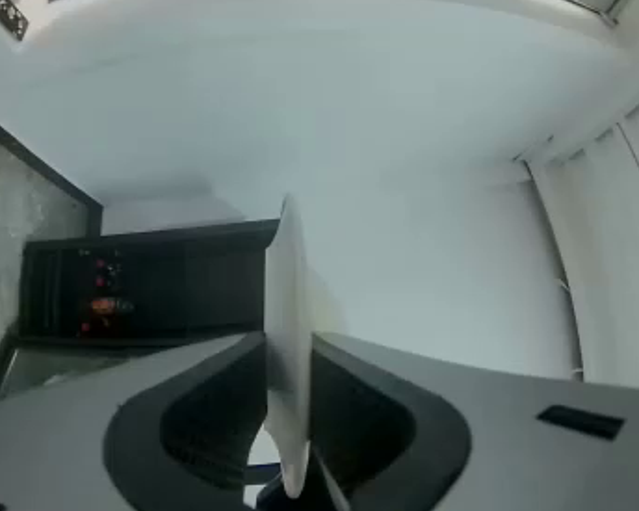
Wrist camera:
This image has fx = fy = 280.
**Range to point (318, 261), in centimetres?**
About 130.9 cm.

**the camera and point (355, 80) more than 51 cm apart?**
Yes.

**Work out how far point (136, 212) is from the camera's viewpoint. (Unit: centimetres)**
About 115.5 cm.

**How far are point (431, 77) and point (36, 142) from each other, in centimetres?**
About 130.3 cm.

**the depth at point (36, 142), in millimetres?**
About 590 mm.

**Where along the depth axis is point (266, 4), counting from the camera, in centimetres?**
About 41.8 cm.

